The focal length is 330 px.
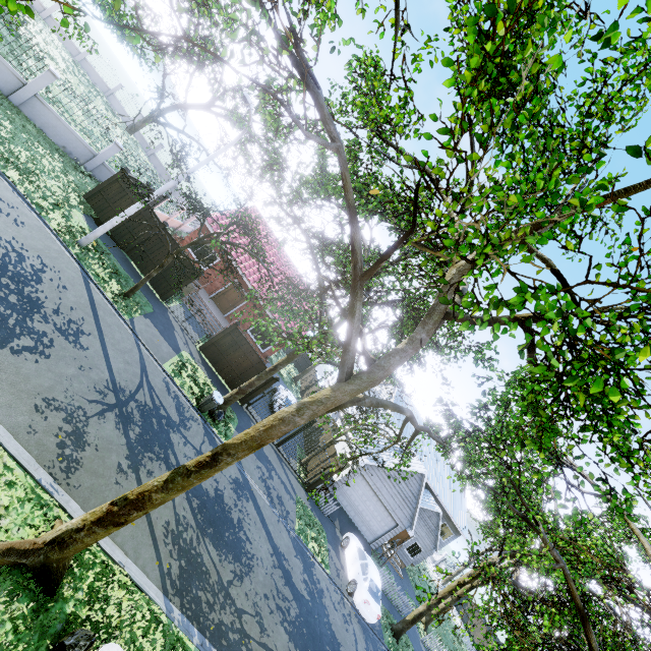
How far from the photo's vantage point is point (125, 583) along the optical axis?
22.9 feet

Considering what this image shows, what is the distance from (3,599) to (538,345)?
8232mm

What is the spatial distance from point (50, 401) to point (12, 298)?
10.4 ft

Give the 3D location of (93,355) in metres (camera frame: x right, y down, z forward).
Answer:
(-7.29, 0.94, 10.21)

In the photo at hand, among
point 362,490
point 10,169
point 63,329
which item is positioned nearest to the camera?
point 63,329

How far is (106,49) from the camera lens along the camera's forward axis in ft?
237

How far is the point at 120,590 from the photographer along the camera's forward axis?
6.70 metres

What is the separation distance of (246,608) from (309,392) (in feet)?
80.1

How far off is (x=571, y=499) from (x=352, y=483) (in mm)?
17665

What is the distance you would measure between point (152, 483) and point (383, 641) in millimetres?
18882

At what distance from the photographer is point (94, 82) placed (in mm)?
35156

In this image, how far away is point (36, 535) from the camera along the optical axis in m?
5.99

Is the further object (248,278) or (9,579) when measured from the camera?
(248,278)

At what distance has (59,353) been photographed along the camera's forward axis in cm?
905

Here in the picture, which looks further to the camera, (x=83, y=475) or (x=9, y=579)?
(x=83, y=475)

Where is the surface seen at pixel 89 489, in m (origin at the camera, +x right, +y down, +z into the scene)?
(-5.44, 3.78, 7.48)

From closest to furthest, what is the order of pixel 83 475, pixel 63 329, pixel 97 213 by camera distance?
pixel 83 475, pixel 63 329, pixel 97 213

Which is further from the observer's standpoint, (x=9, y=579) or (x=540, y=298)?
(x=9, y=579)

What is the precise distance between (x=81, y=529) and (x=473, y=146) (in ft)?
36.2

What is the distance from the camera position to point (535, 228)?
6.36 meters

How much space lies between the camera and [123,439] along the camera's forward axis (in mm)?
9281

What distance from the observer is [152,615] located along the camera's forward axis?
7055 mm

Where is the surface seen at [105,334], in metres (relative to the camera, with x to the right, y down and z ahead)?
(-7.72, 0.30, 11.41)
